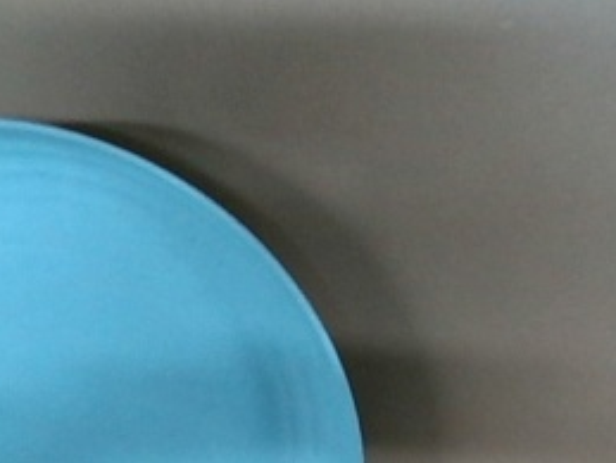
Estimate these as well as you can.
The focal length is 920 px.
Query: Find the blue plate and give the pixel.
Result: (27, 421)
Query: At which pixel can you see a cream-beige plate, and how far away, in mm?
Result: no cream-beige plate visible
